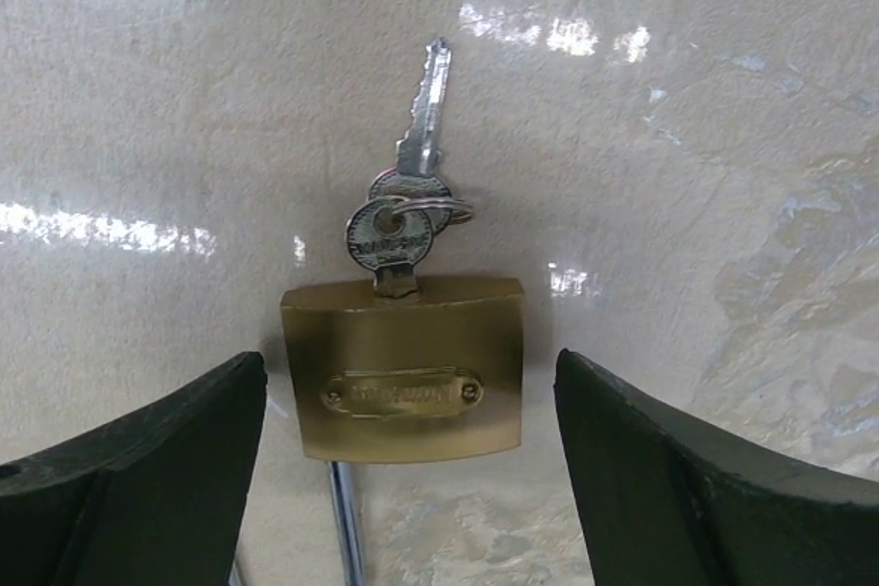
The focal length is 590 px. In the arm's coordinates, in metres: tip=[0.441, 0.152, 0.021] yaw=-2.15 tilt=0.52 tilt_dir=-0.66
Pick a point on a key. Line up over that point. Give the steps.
Key: pixel (388, 244)
Where the gripper would land: (408, 365)
Gap right in the image ≈ -0.004 m
Gap up in the image ≈ 0.033 m
Image right, in the arm's axes = (cos(yaw), sin(yaw)) = (cos(-2.15), sin(-2.15)) = (-0.547, -0.837)
Image up, in the arm's axes = (-sin(yaw), cos(yaw)) = (0.837, -0.547)
Move = gap right × image right + gap up × image up = -0.004 × (-0.547, -0.837) + 0.033 × (0.837, -0.547) = (0.030, -0.015) m
New position = tip + move = (0.441, 0.152) + (0.030, -0.015) = (0.471, 0.137) m
Distance to move = √(0.030² + (-0.015)²) = 0.034 m
Lined up before moving (within 0.02 m)? 0.034 ≥ 0.02, so no
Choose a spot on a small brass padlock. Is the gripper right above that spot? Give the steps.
Small brass padlock: pixel (407, 367)
Where the gripper would land: (408, 365)
Gap right in the image ≈ 0.000 m
Gap up in the image ≈ 0.006 m
Image right, in the arm's axes = (cos(yaw), sin(yaw)) = (cos(-2.15), sin(-2.15)) = (-0.547, -0.837)
Image up, in the arm's axes = (-sin(yaw), cos(yaw)) = (0.837, -0.547)
Move = gap right × image right + gap up × image up = 0.000 × (-0.547, -0.837) + 0.006 × (0.837, -0.547) = (0.005, -0.003) m
New position = tip + move = (0.441, 0.152) + (0.005, -0.003) = (0.446, 0.149) m
Distance to move = √(0.005² + (-0.003)²) = 0.006 m
Lined up (within 0.02 m)? 0.006 < 0.02, so yes
